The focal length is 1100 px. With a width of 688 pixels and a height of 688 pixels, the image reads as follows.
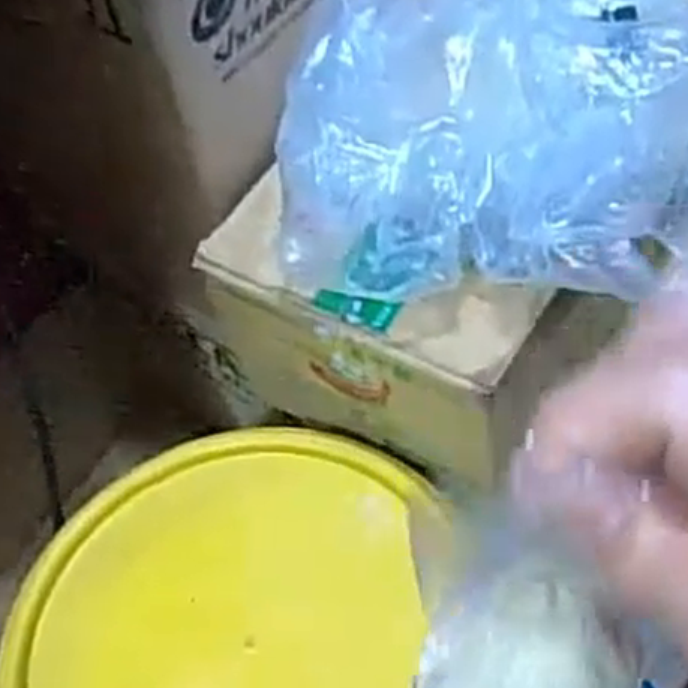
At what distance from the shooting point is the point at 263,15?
2.115ft

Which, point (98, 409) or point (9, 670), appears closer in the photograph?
point (9, 670)

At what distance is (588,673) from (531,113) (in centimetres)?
41.2

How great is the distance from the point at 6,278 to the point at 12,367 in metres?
0.081

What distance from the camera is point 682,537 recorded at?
0.187 metres

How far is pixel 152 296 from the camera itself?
107.7 cm

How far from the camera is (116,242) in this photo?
3.439ft

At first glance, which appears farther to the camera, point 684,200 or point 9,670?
point 9,670

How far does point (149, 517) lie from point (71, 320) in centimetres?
39.7

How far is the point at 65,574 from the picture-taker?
0.682 metres

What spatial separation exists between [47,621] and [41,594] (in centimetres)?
1.7

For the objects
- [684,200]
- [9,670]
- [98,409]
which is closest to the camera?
[684,200]

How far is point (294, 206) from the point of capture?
596 millimetres

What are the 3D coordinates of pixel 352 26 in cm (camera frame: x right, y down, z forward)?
(0.7, -17.2, 61.7)

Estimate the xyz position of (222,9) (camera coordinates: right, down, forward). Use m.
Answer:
(-0.062, -0.178, 0.620)

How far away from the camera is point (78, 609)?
0.673m

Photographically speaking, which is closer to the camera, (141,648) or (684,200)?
(684,200)

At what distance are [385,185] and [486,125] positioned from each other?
6.3 cm

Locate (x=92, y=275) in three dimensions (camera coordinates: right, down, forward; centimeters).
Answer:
(-22.1, -6.0, 104.8)

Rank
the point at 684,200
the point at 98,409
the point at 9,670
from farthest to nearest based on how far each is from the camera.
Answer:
the point at 98,409 → the point at 9,670 → the point at 684,200

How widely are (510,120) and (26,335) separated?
1.910 ft

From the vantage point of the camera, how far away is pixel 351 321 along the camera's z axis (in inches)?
24.87

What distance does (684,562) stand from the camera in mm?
188
